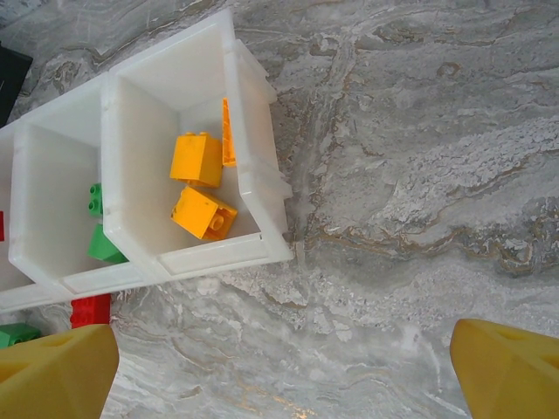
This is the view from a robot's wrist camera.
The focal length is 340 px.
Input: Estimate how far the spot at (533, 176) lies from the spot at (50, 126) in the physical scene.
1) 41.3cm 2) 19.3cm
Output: 1) 41.3cm
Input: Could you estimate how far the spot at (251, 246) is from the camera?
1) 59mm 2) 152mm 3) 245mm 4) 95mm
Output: 3) 245mm
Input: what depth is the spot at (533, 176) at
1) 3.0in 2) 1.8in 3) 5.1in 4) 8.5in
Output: 4) 8.5in
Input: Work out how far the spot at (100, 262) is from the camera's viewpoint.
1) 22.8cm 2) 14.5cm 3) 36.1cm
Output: 3) 36.1cm
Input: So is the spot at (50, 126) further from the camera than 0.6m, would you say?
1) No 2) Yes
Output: 1) No
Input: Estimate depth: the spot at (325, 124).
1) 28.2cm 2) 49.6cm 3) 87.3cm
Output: 1) 28.2cm
